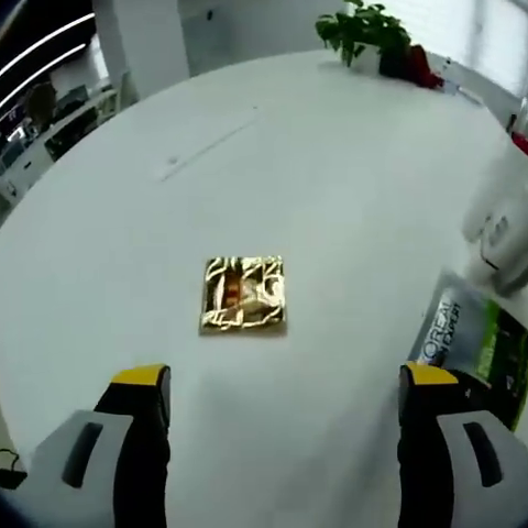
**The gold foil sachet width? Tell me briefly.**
Around 6.2 centimetres, I'd say.

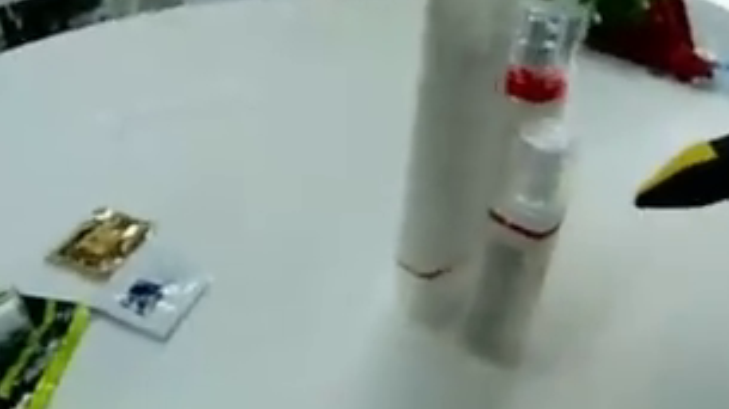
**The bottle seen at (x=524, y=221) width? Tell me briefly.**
Around 3.0 centimetres, I'd say.

